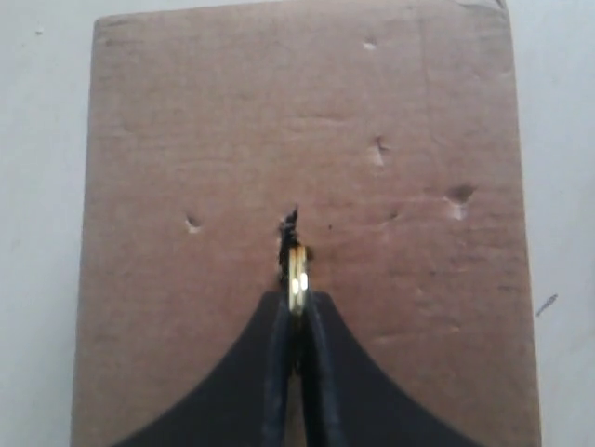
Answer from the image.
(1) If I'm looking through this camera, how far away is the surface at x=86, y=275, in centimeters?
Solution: around 14.5 centimeters
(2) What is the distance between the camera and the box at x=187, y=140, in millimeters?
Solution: around 145 millimeters
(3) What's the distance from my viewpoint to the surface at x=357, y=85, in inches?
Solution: around 5.5 inches
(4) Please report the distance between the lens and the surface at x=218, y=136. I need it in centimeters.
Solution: around 14.3 centimeters
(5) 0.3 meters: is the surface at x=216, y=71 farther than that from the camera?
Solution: no
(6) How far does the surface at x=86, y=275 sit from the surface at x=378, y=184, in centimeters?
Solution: around 9.5 centimeters
